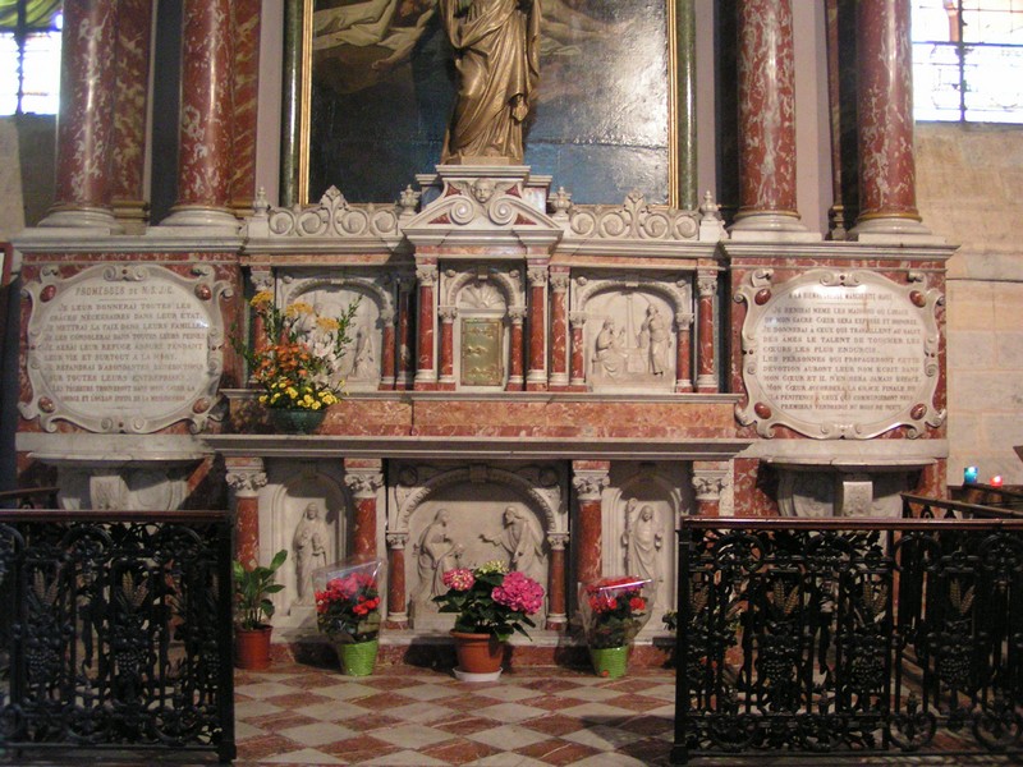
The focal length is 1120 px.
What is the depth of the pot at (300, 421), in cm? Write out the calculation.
Opposite edges: (268, 420), (322, 422)
Real span ≈ 24.7 cm
Span in pixels = √((322 − 268)² + (422 − 420)²) = 54 px
Distance from the camera = focal length × real span ÷ span in pixels = 1120 × 24.7 ÷ 54 = 512.3 cm
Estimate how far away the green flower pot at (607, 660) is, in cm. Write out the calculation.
Opposite edges: (590, 655), (629, 655)
Real span ≈ 16.4 cm
Span in pixels = 629 − 590 = 39 px
Distance from the camera = focal length × real span ÷ span in pixels = 1120 × 16.4 ÷ 39 = 471.0 cm
